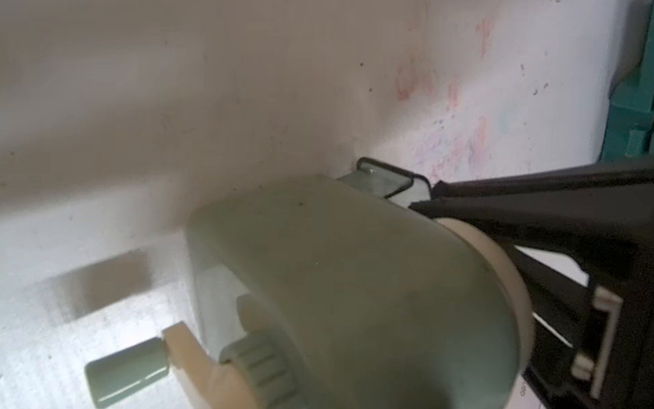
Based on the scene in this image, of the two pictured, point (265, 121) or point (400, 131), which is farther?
point (400, 131)

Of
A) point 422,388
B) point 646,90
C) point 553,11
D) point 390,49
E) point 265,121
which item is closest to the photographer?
point 422,388

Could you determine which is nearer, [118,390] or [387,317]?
[387,317]

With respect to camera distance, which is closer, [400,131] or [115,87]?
[115,87]

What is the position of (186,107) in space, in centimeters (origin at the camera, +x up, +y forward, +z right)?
(2.6, 12.8, -3.9)

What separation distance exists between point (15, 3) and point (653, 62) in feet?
0.990

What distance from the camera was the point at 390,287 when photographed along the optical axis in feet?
0.333

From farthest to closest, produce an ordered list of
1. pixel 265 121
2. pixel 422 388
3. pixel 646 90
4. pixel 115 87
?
pixel 646 90
pixel 265 121
pixel 115 87
pixel 422 388

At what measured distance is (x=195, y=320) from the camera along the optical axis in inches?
5.97

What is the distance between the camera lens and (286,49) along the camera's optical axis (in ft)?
0.460

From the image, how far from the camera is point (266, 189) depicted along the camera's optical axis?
0.147 metres

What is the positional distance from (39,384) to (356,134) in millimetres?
122

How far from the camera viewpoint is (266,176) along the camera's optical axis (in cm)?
15.0

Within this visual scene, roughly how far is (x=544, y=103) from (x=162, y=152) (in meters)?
0.200

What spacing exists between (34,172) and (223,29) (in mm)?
59

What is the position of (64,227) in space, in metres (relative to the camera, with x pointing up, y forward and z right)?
(-0.005, 0.119, -0.068)

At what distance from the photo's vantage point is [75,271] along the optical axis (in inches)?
4.89

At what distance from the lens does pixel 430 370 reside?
9.6 centimetres

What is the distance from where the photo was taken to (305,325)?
0.307 feet

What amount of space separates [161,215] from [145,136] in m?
0.022

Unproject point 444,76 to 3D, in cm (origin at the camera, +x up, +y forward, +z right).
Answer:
(5.0, 18.8, 4.9)

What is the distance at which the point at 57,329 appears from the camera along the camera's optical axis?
12.6 centimetres

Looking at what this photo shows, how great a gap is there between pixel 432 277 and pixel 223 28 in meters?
0.085
